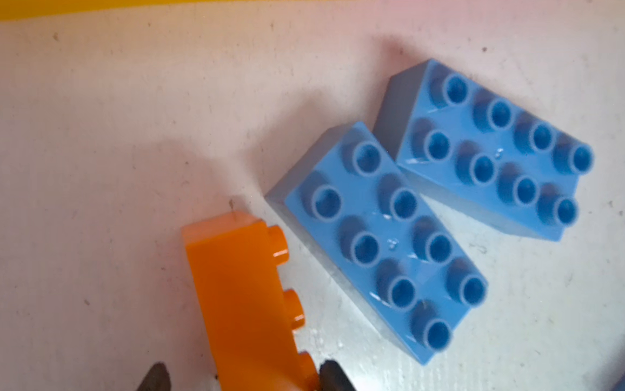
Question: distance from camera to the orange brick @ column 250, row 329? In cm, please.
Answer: Approximately 8.9 cm.

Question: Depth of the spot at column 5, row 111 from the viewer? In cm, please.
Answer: Approximately 8.5 cm.

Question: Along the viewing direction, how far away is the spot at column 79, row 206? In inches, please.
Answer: Approximately 3.7 in.

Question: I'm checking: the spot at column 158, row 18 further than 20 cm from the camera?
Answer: Nope.

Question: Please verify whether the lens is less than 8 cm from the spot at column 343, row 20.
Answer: Nope.

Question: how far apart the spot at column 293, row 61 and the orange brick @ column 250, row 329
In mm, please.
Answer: Approximately 77 mm.

